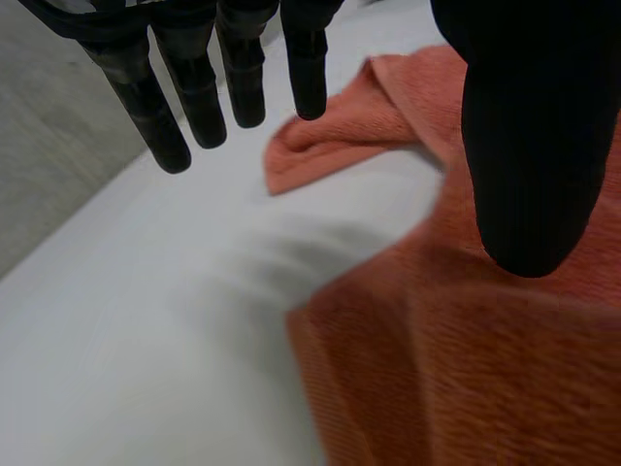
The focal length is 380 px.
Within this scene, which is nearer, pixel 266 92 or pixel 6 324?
pixel 6 324

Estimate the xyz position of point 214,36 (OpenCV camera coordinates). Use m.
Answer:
(-0.172, -0.357, 0.676)

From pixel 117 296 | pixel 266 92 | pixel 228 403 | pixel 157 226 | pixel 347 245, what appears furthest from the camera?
pixel 266 92

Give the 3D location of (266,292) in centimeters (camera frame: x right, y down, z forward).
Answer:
(-2.7, 3.4, 23.2)

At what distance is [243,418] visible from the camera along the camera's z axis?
0.598 feet

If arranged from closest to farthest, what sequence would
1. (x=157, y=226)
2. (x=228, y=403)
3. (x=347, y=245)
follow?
(x=228, y=403) < (x=347, y=245) < (x=157, y=226)

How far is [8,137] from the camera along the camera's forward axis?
0.50 metres

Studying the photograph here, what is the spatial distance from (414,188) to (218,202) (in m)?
0.18

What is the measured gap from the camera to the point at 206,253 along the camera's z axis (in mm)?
291

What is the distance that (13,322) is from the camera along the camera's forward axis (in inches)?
15.01

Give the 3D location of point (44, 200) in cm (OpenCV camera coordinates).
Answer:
(-38.1, -5.1, 53.8)

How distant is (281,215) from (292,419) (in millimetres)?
146

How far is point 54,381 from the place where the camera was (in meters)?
0.27

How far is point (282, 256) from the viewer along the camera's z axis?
247 millimetres

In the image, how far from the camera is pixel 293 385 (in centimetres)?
18.2

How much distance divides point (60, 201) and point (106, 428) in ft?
1.47

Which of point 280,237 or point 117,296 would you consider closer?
point 280,237

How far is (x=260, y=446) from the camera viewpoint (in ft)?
0.56

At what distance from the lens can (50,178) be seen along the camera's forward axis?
1.772ft

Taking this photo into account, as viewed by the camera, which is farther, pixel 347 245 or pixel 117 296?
pixel 117 296

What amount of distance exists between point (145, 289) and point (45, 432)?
10.9cm

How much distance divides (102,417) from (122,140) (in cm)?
48.8

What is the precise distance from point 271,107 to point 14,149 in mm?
358
